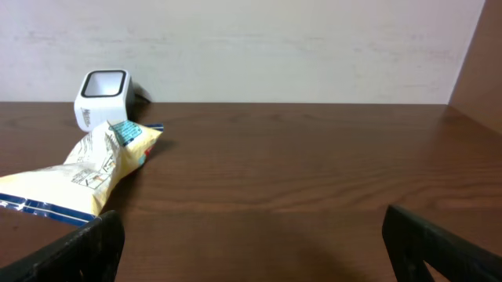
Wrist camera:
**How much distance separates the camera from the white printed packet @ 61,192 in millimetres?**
264mm.

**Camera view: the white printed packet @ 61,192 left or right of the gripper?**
Left.

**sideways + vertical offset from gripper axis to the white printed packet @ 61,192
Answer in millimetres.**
197mm left, 89mm down.

